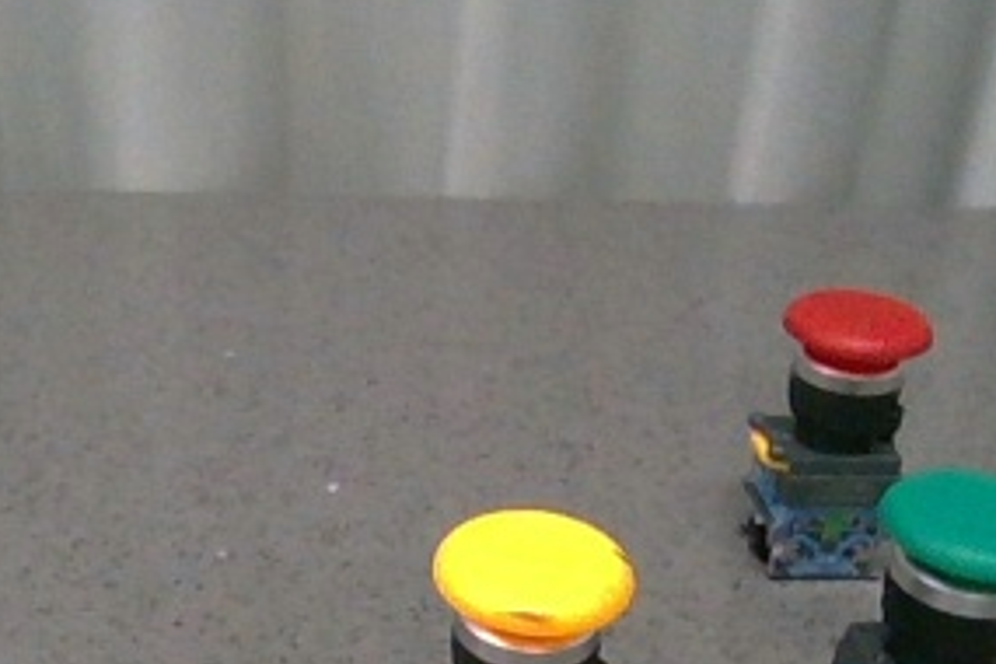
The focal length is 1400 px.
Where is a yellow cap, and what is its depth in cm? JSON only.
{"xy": [539, 578], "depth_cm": 26.5}
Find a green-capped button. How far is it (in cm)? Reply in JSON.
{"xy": [976, 525], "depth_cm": 27.9}
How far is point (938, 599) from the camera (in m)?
0.280
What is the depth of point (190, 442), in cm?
46.5
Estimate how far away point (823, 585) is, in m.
0.393
